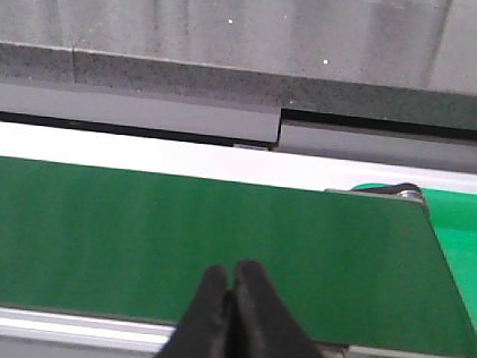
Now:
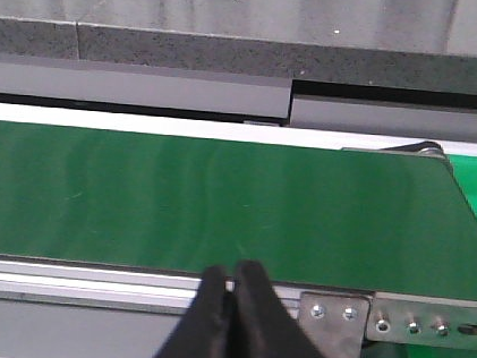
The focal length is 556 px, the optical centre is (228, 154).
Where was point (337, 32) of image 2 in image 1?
[325, 62]
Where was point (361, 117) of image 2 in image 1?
[347, 144]
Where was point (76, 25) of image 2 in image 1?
[72, 51]
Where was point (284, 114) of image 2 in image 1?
[273, 139]
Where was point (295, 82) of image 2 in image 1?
[284, 110]
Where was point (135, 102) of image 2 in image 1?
[128, 124]
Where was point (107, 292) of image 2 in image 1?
[99, 340]
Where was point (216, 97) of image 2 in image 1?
[208, 122]
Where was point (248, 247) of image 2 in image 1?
hidden
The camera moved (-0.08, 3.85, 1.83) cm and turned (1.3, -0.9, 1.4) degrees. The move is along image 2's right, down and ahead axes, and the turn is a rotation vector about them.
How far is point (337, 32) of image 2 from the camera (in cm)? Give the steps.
In image 1: (325, 62)
Lens distortion: small
Without the rotation = (325, 62) rotated by (-1.3, 0.9, -1.4) degrees = (332, 72)
Parallax in y = 72 − 32 = 40 px
Pixels from centre = 72 − 154 = -82 px
Depth = (focal length × move down − pixels from centre × move ahead) ÷ parallax = (556 × 3.85 − (-82) × 1.83) ÷ 40 = (2140.6 − (-150.06)) ÷ 40 = 2290.66 ÷ 40 = 57.3 cm
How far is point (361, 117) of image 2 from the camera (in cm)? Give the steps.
In image 1: (347, 144)
Lens distortion: small
Without the rotation = (347, 144) rotated by (-1.3, 0.9, -1.4) degrees = (356, 154)
Parallax in y = 154 − 117 = 37 px
Pixels from centre = 154 − 154 = 0 px
Depth = (focal length × move down − pixels from centre × move ahead) ÷ parallax = (556 × 3.85 − 0 × 1.83) ÷ 37 = (2140.6 − 0) ÷ 37 = 2140.6 ÷ 37 = 57.9 cm
